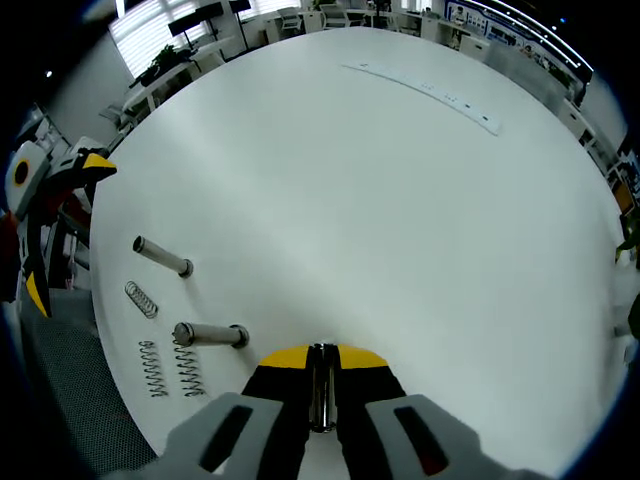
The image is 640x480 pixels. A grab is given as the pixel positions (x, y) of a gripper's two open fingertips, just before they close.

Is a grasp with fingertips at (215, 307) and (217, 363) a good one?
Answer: Yes

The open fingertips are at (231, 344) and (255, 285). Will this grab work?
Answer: No

